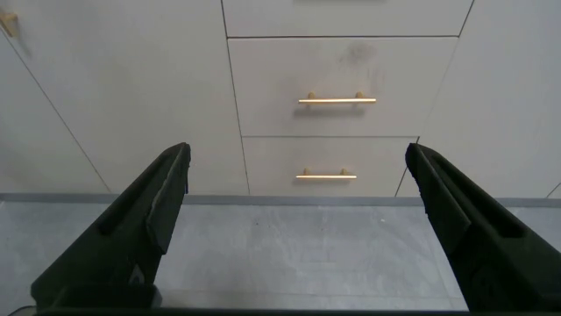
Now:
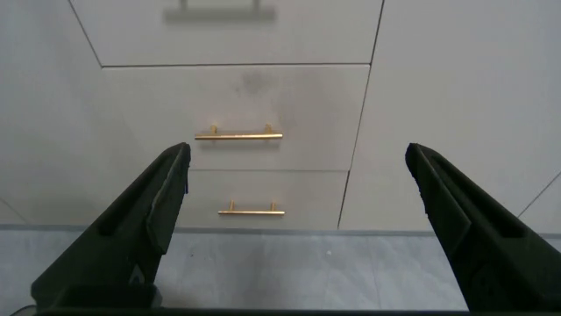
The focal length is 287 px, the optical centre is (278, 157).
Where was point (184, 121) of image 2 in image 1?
[286, 89]
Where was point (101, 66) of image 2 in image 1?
[226, 37]
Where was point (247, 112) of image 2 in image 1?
[344, 81]
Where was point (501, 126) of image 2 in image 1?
[559, 93]
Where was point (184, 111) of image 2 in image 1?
[290, 79]
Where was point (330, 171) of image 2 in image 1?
[400, 137]
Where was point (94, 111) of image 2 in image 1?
[210, 79]
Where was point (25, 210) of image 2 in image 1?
[110, 180]
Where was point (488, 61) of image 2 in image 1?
[559, 32]
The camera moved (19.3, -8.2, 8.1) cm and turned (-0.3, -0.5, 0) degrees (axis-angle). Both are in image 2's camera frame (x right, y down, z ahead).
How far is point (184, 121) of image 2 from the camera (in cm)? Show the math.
Same point in image 1: (286, 89)
Lens distortion: small
Corrected for the turn = (286, 89) rotated by (0.3, 0.5, 0) degrees = (289, 87)
Shift in x = 289 - 184 = 105 px
Pixels from centre = 289 - 278 = 11 px
Depth = (focal length · move right - pixels from centre · move ahead) / shift = (287 · 19.3 - 11 · 8.1) / 105 = (5539.1 - 89.1) / 105 = 5450 / 105 = 51.9 cm
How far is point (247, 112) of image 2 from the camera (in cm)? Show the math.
Same point in image 1: (344, 81)
Lens distortion: small
Corrected for the turn = (344, 81) rotated by (0.3, 0.5, 0) degrees = (347, 79)
Shift in x = 347 - 247 = 100 px
Pixels from centre = 347 - 278 = 69 px
Depth = (focal length · move right - pixels from centre · move ahead) / shift = (287 · 19.3 - 69 · 8.1) / 100 = (5539.1 - 558.9) / 100 = 4980.2 / 100 = 49.8 cm
